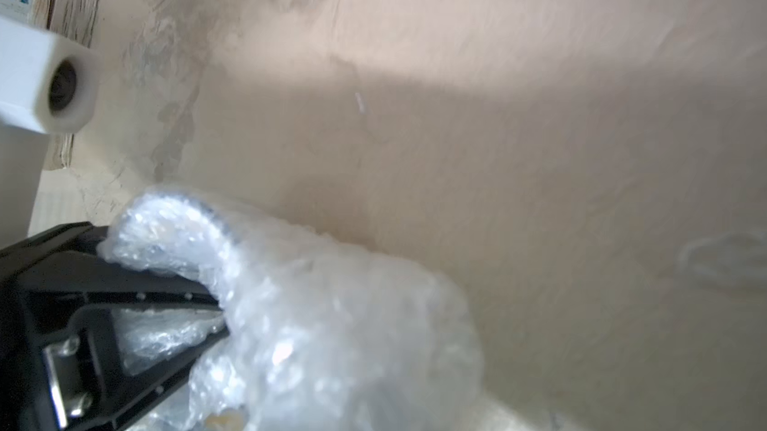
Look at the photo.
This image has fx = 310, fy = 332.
fingertip-to-bubble wrap seen at x=348, y=361 distance - 1.4 inches
